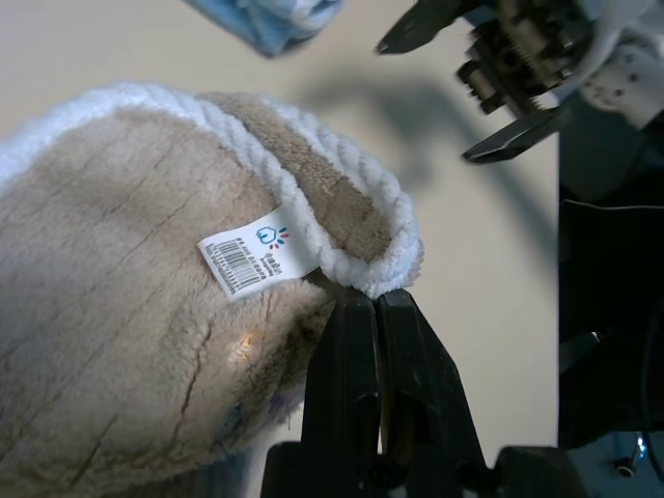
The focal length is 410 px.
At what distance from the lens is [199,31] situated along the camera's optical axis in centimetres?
27.6

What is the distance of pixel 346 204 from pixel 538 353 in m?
0.233

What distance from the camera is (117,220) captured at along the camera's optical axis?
0.131m

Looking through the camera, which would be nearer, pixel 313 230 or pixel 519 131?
pixel 313 230

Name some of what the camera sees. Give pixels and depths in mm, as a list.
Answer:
- small white tag [247, 254]: 133 mm

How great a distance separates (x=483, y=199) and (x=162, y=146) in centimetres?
28.3

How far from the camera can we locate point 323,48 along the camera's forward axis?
34.0cm

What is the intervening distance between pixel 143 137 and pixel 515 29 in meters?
0.224

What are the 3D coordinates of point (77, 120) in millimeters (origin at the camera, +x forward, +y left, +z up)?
(136, 85, 44)

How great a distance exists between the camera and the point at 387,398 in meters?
0.081

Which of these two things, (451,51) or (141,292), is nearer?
(141,292)

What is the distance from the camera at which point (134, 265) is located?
0.127 m

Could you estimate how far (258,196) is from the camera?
143 mm

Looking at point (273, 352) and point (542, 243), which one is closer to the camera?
point (273, 352)

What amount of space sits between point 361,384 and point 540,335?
27.3 centimetres

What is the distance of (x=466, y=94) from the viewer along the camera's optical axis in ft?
1.427

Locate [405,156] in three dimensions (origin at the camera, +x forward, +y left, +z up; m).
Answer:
(0.326, -0.058, 0.076)

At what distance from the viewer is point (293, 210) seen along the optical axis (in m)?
0.135
